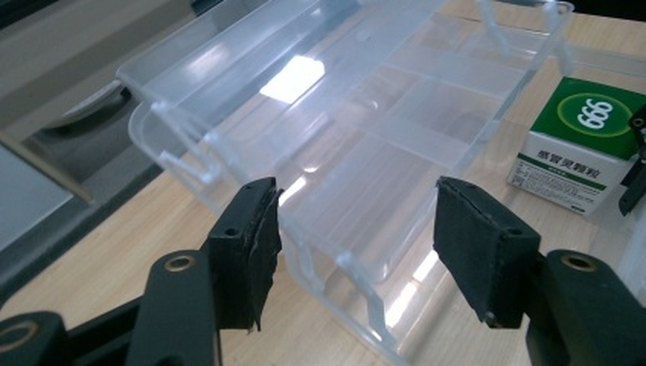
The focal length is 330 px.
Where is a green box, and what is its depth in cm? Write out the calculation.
Pixel: (582, 144)
Edge pixels: (556, 202), (609, 85)
Size in the image = √((609 − 556)² + (202 − 85)²) = 128 px
Actual size ≈ 11.1 cm
Depth = focal length × actual size ÷ size in the image = 330 × 11.1 ÷ 128 = 28.6 cm
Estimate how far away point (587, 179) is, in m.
0.27
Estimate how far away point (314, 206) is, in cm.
32.4
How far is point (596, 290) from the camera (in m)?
0.06
